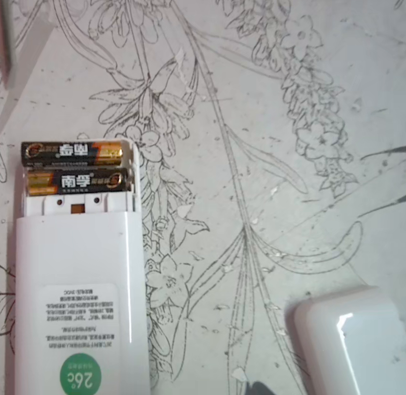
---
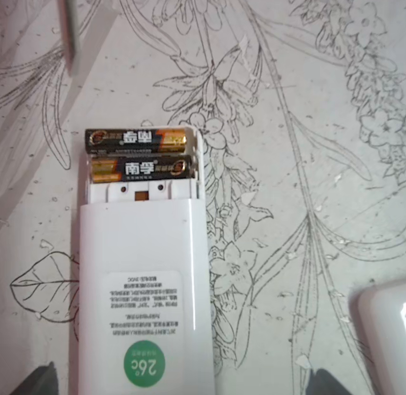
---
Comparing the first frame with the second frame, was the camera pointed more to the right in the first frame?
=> yes
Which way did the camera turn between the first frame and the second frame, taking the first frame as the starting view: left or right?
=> left
